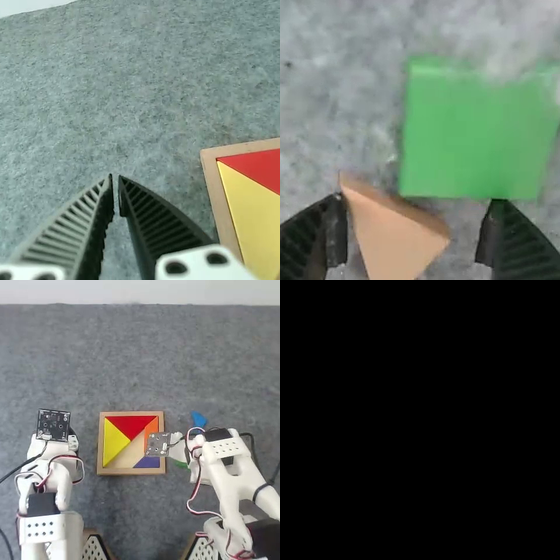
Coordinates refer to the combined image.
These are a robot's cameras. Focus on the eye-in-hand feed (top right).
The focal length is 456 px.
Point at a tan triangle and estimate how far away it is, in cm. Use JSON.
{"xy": [394, 243], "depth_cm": 12.3}
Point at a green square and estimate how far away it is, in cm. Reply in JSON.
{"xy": [477, 132], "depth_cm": 10.7}
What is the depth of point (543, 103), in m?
0.106
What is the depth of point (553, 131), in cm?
10.8
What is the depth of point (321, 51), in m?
0.108
